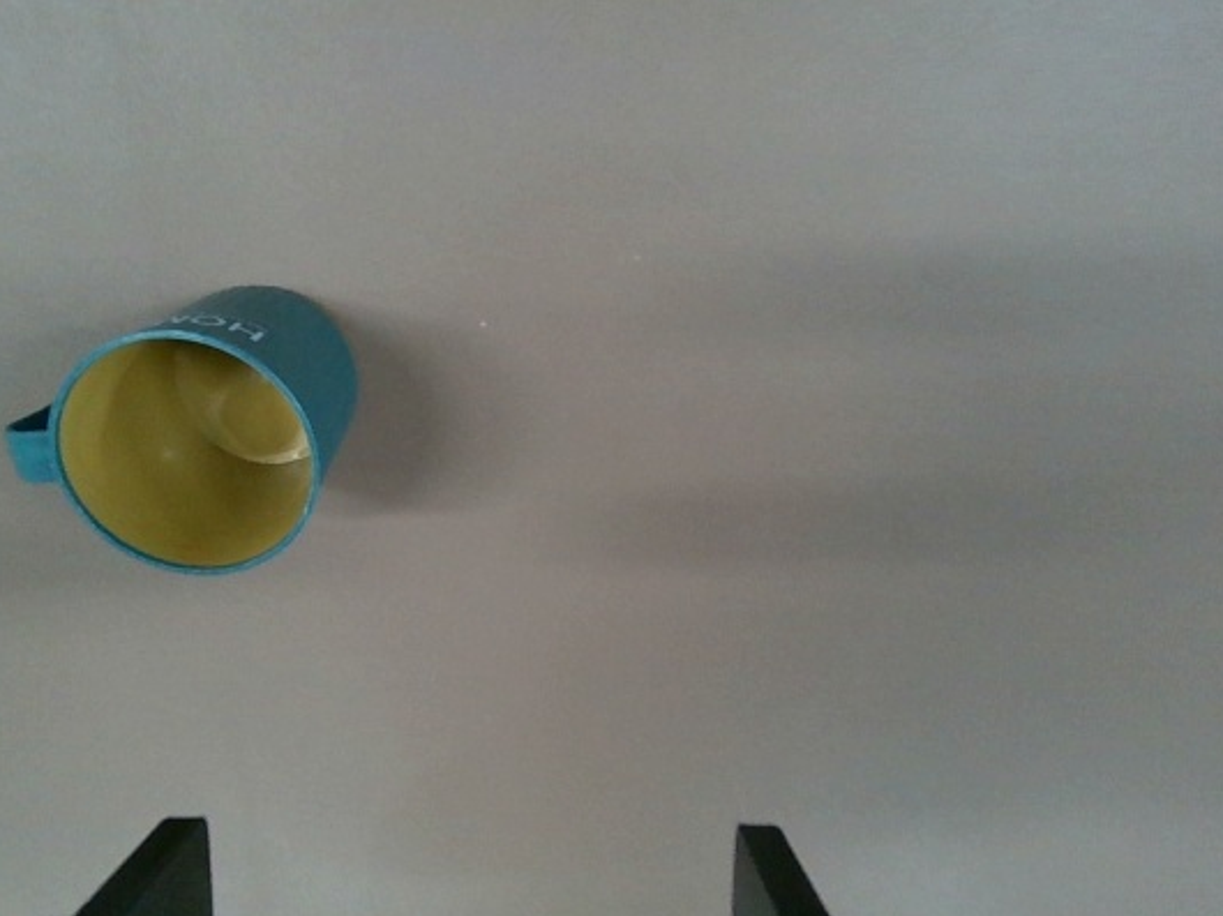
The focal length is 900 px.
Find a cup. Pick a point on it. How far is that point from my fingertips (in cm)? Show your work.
Where the fingertips would meet: pixel (480, 843), depth ≈ 16.4 cm
Cup: pixel (192, 434), depth ≈ 36.5 cm
Ahead = object depth − fingertip depth = 36.5 − 16.4 = 20.1 cm
Right of the fingertips ≈ -13.1 cm
Down from the fingertips ≈ -9.4 cm
Straight-line distance = √(ahead² + right² + down²) = √(20.1² + (-13.1)² + (-9.4)²) = 25.8 cm
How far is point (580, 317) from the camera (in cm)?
35.2
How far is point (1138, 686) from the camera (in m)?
0.43
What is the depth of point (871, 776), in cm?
44.7
